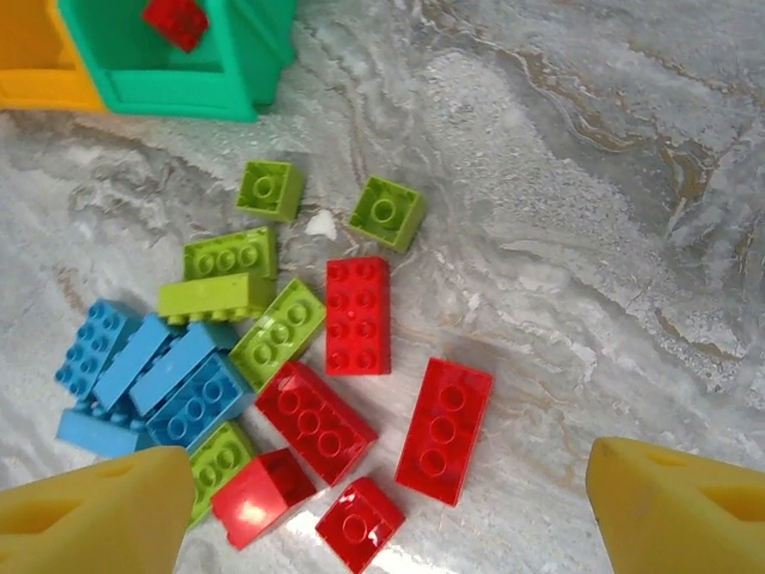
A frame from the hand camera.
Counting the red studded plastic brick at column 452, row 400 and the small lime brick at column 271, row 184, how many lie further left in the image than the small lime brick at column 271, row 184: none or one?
none
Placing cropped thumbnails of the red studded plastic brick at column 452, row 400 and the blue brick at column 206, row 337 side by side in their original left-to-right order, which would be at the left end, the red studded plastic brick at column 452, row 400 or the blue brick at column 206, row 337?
the blue brick
